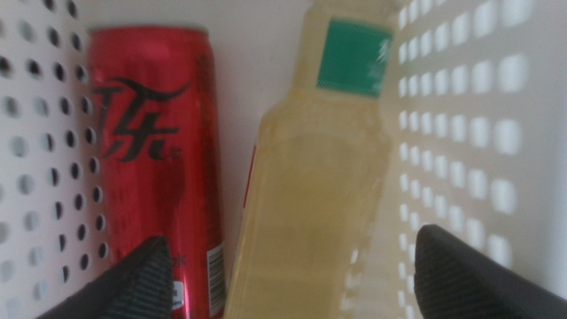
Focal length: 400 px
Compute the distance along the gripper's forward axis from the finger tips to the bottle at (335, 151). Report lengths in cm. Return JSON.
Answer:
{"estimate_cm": 9.6}
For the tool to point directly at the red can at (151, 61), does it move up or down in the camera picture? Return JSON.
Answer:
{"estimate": "up"}
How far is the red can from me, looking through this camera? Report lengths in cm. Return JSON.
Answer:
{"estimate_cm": 17.8}
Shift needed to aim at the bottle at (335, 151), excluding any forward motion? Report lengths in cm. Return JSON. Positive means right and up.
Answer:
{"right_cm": 2.3, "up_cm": 0.1}
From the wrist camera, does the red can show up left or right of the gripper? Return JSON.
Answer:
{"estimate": "left"}
